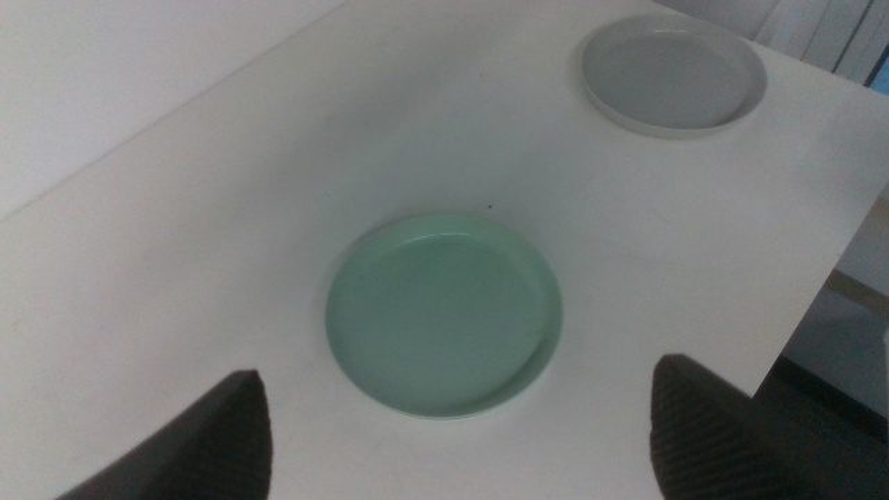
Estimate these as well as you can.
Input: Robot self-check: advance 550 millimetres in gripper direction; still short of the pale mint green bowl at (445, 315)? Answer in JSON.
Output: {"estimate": false}
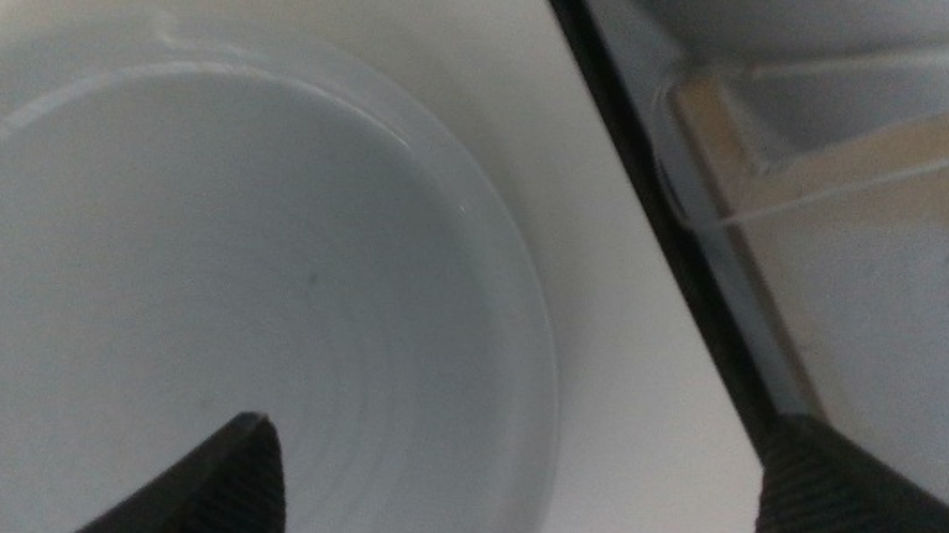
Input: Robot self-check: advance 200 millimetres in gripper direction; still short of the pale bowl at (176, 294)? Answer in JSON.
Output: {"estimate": false}
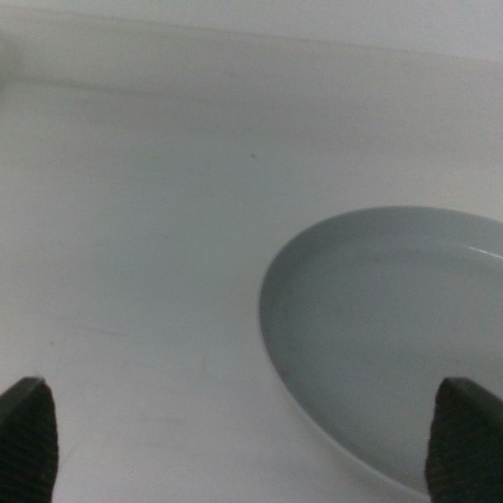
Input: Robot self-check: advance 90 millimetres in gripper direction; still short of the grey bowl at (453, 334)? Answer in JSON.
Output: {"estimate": true}
